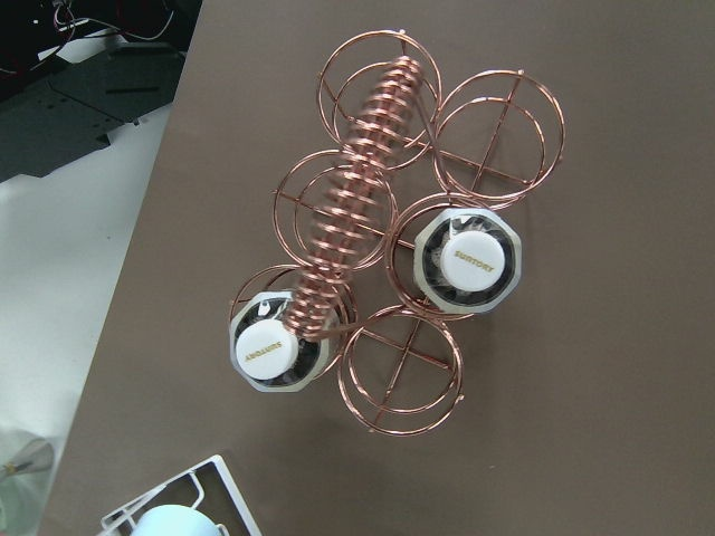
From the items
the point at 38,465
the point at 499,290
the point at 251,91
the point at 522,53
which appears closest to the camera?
the point at 499,290

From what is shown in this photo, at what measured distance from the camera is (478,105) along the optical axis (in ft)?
1.534

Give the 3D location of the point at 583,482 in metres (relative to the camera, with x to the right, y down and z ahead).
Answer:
(0.201, 0.189, 0.461)

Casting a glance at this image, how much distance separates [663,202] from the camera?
448 millimetres

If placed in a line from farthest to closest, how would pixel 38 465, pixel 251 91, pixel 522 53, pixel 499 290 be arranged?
pixel 38 465 → pixel 251 91 → pixel 522 53 → pixel 499 290

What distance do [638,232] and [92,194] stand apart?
59.4 cm

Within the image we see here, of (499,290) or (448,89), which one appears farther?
(448,89)

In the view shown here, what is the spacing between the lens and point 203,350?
1.661ft

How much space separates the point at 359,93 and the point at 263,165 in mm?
113

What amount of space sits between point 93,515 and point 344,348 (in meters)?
0.313

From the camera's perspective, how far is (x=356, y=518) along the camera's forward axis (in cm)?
48.9

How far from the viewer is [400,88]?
30.3 centimetres

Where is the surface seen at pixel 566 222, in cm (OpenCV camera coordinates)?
(18.5, -4.3, 46.0)

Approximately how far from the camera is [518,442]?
46.9cm

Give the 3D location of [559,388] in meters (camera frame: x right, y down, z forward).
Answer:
(0.179, 0.104, 0.463)

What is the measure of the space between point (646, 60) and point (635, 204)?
125 millimetres

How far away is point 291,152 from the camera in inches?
19.32

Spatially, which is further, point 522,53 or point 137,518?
point 137,518

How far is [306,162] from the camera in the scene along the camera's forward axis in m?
0.489

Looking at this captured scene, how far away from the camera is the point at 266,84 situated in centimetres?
49.2

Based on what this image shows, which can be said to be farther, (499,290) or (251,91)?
(251,91)

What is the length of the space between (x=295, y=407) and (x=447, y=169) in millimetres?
264

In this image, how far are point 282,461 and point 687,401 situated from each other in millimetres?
368
